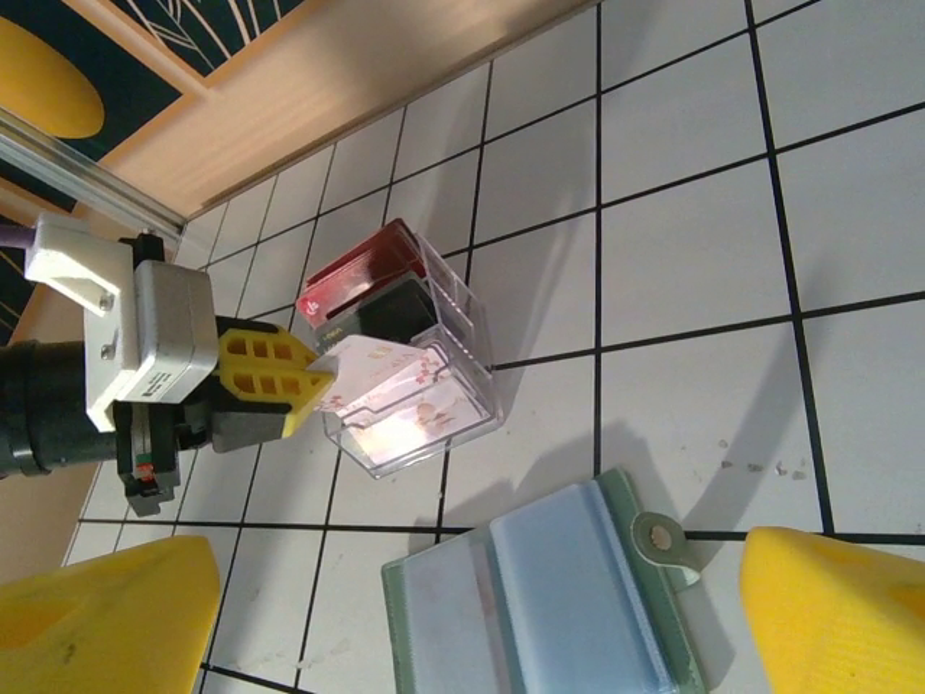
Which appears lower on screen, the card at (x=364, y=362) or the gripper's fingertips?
the gripper's fingertips
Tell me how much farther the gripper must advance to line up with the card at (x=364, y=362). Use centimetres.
20.9
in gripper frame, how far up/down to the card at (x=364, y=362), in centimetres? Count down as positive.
7.1
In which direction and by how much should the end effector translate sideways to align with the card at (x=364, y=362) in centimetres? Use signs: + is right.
-5.6
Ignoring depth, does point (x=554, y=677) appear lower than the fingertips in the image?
yes
